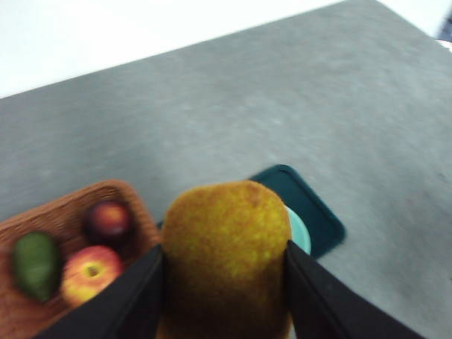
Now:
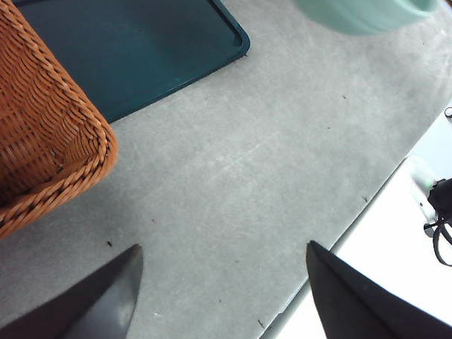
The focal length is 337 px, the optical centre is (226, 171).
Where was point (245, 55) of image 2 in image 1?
[339, 244]
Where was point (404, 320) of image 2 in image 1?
on the gripper
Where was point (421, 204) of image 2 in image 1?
out of view
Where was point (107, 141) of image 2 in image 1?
out of view
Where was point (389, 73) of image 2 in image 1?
out of view
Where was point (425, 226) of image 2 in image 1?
out of view
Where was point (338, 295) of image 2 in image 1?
on the gripper
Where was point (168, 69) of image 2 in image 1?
hidden
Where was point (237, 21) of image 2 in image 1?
[332, 210]
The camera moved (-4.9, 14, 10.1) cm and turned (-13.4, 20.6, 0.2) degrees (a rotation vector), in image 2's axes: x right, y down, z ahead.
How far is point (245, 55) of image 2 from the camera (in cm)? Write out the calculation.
In image 1: (339, 244)
Lens distortion: small
Corrected for the turn = (339, 244) rotated by (13.4, -20.6, -0.2) degrees = (212, 161)
Shift in y = 161 − 55 = 106 px
Pixels from centre = 161 − 171 = -10 px
Depth = (focal length × move down − pixels from centre × move ahead) / shift = (337 × 14 − (-10) × 10.1) / 106 = (4718 − (-101)) / 106 = 4819 / 106 = 45.5 cm
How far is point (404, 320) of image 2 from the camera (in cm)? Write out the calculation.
In image 1: it moves with the camera, so can't triangulate
Depth ≈ 7.3 cm
